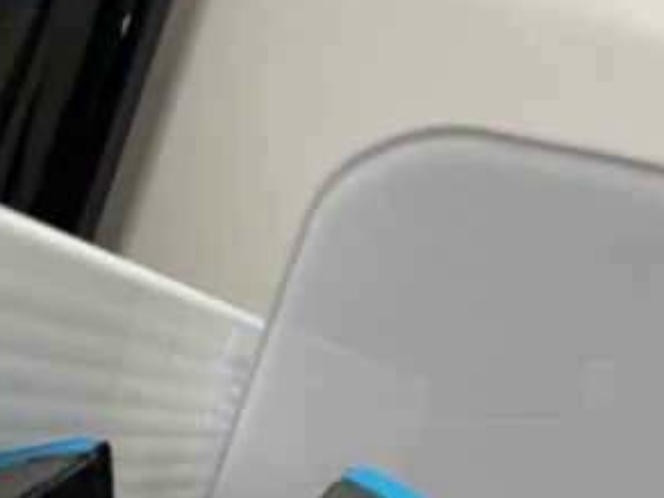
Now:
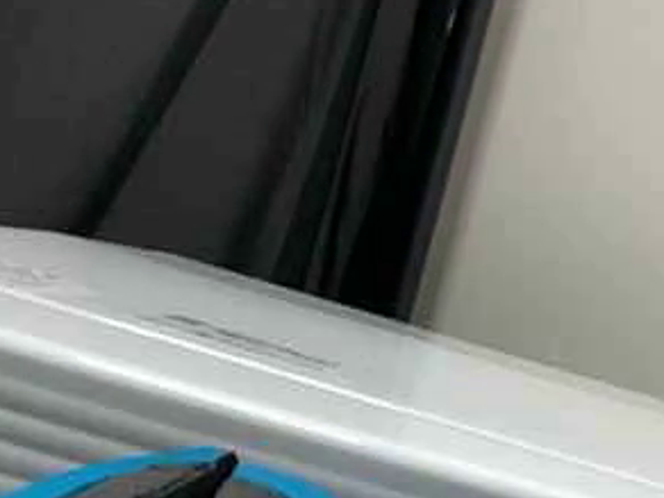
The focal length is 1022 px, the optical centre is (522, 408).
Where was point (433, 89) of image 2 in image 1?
[102, 90]
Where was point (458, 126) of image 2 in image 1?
[126, 126]
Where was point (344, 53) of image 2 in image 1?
[10, 43]
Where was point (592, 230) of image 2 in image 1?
[246, 229]
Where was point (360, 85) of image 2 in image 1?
[27, 75]
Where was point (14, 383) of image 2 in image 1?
out of view
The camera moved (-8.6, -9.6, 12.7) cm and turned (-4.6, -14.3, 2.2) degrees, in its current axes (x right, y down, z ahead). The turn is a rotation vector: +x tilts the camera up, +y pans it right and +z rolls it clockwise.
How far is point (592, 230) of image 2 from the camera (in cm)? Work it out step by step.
Same point in image 1: (246, 229)
Lens distortion: small
Without the rotation = (246, 229) rotated by (4.6, 14.3, -2.2) degrees = (497, 156)
Disparity in x = 497 - 592 = -95 px
Pixels from centre = 497 - 522 = -25 px
Depth = (focal length * move right - pixels from centre * move ahead) / disparity = (1022 * (-8.6) - (-25) * 12.7) / (-95) = (-8789.2 - (-317.5)) / (-95) = -8471.7 / (-95) = 89.2 cm
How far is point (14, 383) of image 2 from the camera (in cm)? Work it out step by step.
Same point in image 1: out of view, so can't triangulate
Depth by eye: about 25.8 cm
